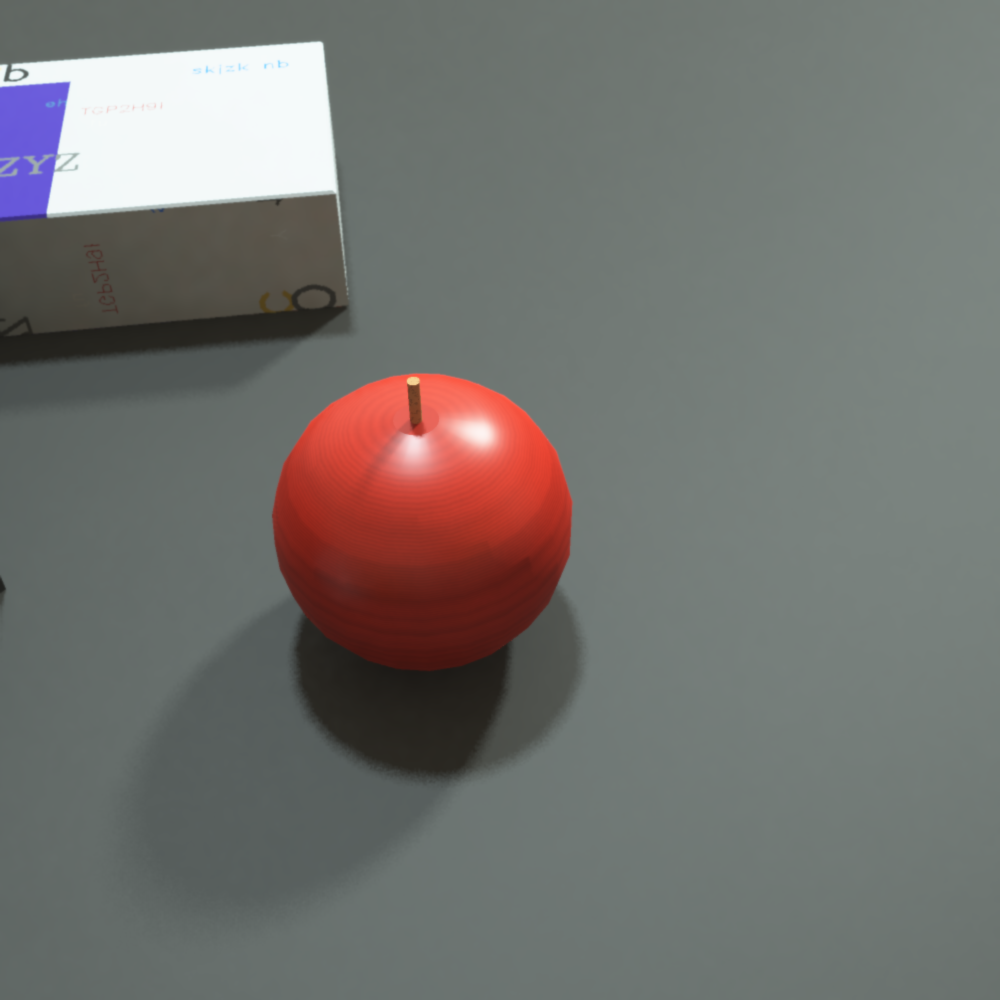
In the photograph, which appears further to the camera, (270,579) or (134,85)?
(134,85)

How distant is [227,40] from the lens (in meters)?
0.501

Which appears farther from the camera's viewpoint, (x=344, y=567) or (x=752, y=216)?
(x=752, y=216)

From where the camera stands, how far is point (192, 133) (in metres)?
0.379

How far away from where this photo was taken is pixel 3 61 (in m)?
0.491

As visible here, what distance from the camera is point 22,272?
362mm

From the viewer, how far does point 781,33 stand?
0.501 meters

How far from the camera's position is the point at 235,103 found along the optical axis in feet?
1.280

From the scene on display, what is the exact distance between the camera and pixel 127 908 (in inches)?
10.01

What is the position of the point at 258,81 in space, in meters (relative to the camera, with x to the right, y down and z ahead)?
(-0.073, -0.127, 0.399)

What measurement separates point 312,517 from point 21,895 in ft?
0.304

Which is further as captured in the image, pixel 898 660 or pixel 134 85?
pixel 134 85

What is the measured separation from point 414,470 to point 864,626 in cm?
11.5

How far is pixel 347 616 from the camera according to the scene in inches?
10.32

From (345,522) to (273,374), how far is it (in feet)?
0.394

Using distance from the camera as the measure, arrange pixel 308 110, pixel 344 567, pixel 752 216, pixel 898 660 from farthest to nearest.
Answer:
pixel 752 216 > pixel 308 110 > pixel 898 660 > pixel 344 567

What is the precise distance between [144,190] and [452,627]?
0.170 m

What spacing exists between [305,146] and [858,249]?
0.556 feet

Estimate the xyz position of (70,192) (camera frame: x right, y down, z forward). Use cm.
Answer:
(-11.7, -8.4, 35.8)

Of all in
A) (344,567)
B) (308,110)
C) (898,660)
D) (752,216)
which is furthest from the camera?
(752,216)

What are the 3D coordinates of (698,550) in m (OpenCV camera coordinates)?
(0.048, 0.012, 0.317)

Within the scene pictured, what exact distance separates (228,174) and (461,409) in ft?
0.452

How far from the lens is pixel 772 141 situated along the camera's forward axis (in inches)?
17.60
